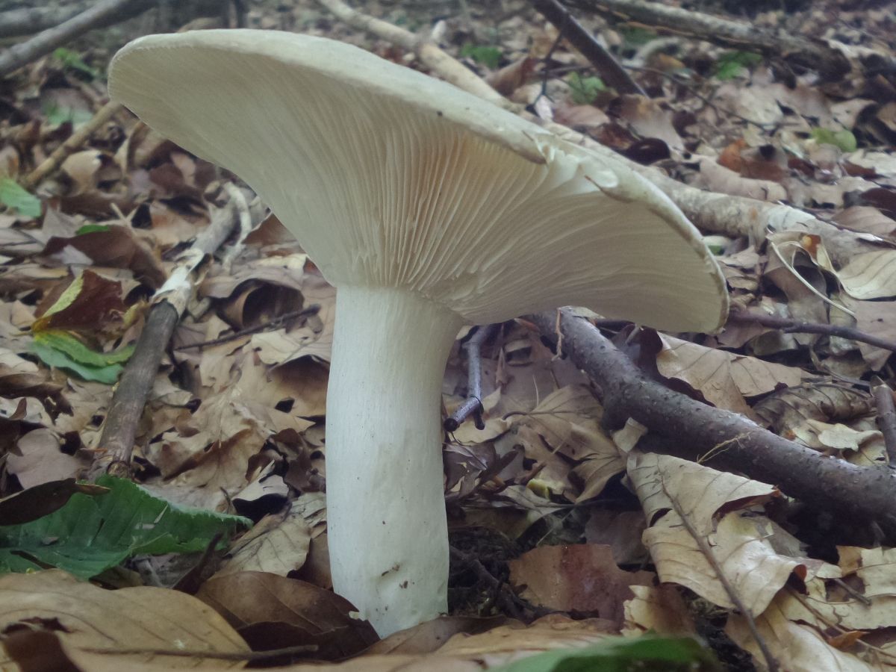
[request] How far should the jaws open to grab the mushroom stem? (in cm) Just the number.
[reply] 2.9
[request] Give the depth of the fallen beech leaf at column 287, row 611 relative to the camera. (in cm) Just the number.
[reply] 19.5
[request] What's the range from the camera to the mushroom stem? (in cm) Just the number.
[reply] 20.7
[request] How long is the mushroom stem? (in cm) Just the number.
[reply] 8.8
